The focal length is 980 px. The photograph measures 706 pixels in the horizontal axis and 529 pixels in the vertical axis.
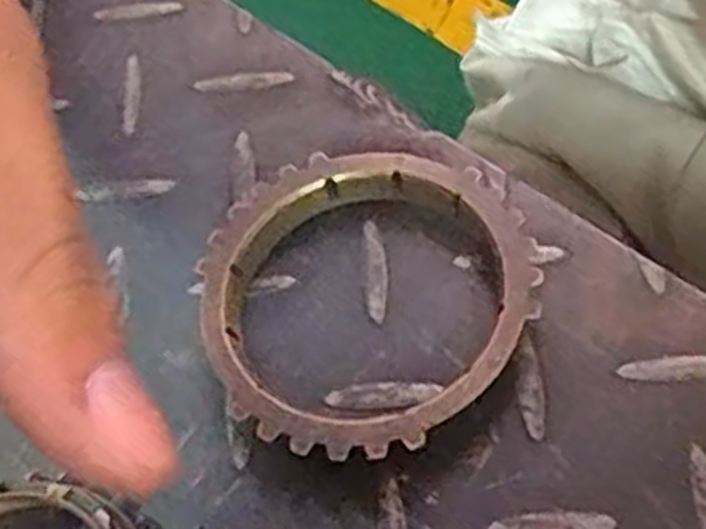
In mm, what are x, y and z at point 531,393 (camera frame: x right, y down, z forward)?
(34, 25, 184)

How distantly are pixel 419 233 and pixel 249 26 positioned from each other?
0.250 feet

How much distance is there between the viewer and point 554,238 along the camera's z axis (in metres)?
0.20

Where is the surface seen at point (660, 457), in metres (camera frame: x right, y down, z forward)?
(0.055, 0.035, 0.173)

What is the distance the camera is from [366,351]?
195 mm

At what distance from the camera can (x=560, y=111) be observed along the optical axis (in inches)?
17.42

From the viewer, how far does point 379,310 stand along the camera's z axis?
199 mm

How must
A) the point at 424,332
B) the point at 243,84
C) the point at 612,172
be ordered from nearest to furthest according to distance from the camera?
the point at 424,332 < the point at 243,84 < the point at 612,172

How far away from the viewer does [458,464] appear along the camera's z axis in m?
0.18

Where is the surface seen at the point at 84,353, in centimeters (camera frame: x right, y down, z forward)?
(-3.3, 1.1, 12.3)

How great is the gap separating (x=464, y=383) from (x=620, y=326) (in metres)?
0.03

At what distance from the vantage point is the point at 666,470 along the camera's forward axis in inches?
6.75

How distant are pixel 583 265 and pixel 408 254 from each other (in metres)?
0.04

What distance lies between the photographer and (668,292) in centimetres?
18.9

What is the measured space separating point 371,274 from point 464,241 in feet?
0.07

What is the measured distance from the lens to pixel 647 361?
0.601ft

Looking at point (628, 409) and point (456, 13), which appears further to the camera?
point (456, 13)

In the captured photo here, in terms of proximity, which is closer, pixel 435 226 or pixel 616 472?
pixel 616 472

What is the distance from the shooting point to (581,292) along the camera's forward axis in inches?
7.59

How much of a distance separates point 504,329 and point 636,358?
2.6cm

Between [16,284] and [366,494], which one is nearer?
[16,284]

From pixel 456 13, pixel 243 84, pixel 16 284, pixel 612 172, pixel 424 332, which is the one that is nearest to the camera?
pixel 16 284
